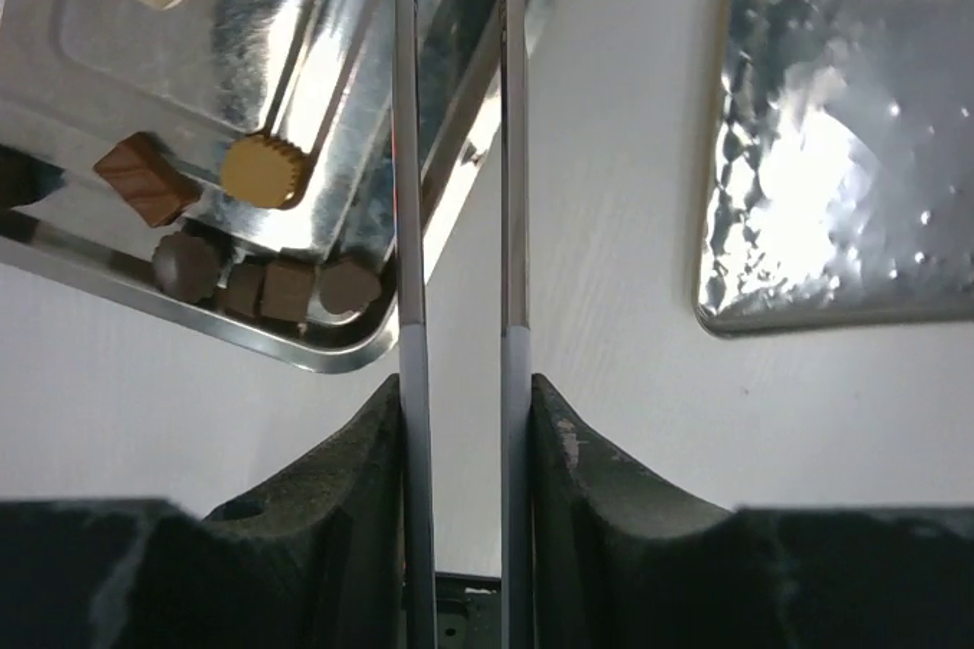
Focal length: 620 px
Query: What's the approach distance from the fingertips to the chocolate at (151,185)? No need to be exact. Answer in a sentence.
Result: The approach depth from the fingertips to the chocolate at (151,185) is about 11 centimeters.
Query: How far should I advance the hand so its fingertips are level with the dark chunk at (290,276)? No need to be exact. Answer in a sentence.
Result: Moving straight along its axis, the tool tip reaches the level of the dark chunk at (290,276) after 10 centimeters.
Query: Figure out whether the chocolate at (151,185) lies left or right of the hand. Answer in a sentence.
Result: The lateral correction needed for the chocolate at (151,185) is to the left.
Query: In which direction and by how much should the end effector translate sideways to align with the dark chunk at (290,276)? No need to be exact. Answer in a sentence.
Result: In the left-right direction, the dark chunk at (290,276) is displaced from the claw by 8 centimeters to the left.
